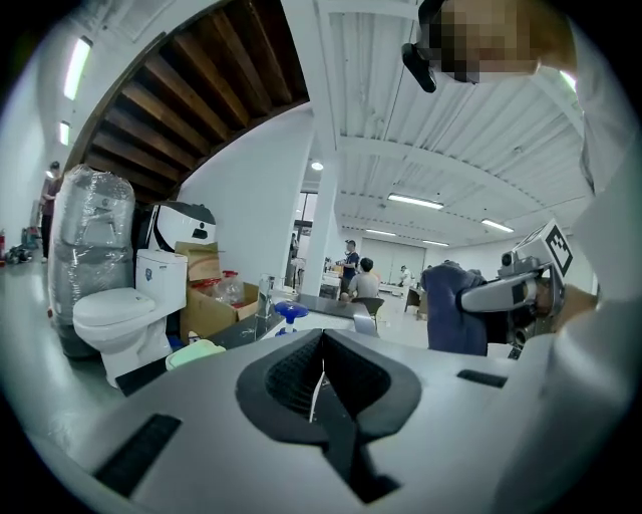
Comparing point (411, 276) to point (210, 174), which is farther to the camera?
point (411, 276)

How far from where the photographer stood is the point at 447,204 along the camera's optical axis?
293.6 centimetres

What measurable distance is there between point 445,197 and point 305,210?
4.347 metres

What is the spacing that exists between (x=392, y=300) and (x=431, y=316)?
5.003 meters

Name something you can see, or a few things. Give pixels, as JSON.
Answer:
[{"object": "soap dispenser", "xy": [289, 312]}]

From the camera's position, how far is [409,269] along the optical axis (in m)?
4.420

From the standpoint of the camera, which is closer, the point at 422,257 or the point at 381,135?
the point at 381,135

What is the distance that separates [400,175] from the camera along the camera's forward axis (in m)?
2.435

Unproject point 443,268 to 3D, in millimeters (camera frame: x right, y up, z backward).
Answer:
(141, -14, -146)

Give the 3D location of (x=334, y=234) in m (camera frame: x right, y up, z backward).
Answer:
(0.438, 0.697, -4.770)

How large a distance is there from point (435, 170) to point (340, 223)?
2961 millimetres

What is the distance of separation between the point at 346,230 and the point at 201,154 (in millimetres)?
4074

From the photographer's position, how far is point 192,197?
1450 mm

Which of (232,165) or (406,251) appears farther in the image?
(406,251)

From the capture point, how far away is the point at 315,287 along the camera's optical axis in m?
2.093

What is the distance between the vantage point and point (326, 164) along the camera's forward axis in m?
2.163

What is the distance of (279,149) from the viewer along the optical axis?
1342 mm

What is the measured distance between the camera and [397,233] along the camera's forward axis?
435.9 centimetres
